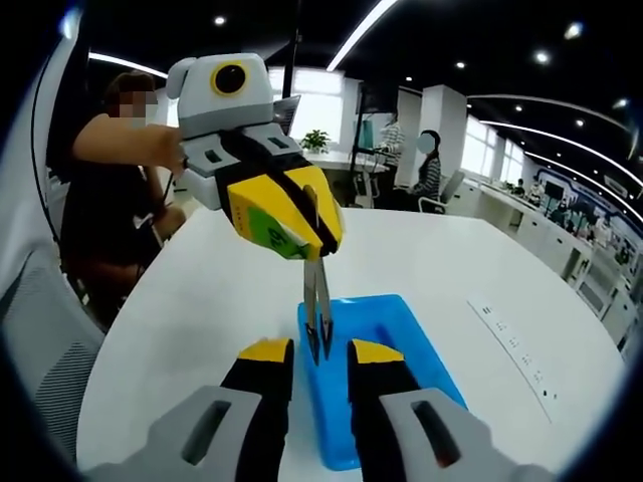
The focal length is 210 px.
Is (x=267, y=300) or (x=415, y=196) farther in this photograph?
(x=415, y=196)

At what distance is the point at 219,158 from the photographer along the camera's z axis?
0.105 m

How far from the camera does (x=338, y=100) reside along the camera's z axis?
3507 mm

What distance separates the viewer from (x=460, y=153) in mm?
3240

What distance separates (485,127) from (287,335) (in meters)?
6.190

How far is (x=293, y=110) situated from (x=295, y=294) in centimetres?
61.5

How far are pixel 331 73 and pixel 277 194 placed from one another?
461.4 centimetres

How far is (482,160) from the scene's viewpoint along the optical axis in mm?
3935

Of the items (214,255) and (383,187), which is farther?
(383,187)

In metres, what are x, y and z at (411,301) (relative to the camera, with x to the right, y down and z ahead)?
(0.139, 0.089, 0.304)

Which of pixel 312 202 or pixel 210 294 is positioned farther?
pixel 210 294

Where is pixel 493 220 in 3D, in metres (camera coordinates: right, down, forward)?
(2.462, -0.355, 2.310)

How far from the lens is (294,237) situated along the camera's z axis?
0.078 m

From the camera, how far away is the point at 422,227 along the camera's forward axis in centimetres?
59.5

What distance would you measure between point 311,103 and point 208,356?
438.5 cm

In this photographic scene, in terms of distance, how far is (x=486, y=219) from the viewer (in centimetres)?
229.9

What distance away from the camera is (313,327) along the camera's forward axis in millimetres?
115

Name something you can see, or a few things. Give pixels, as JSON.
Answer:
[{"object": "tweezers", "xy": [316, 297]}, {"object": "container", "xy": [398, 346]}]
